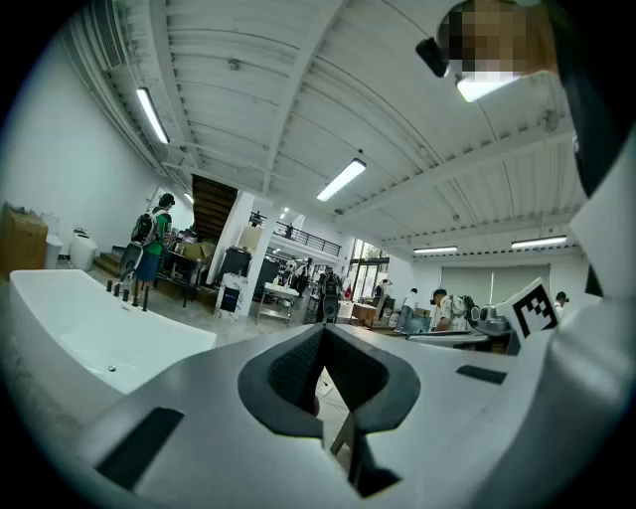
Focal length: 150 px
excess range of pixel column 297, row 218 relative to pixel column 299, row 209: 1.88 m
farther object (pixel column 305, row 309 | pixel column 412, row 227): pixel column 305, row 309
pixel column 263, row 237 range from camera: 3.15 m
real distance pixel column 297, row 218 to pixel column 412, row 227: 3.82 m
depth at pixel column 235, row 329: 2.09 m
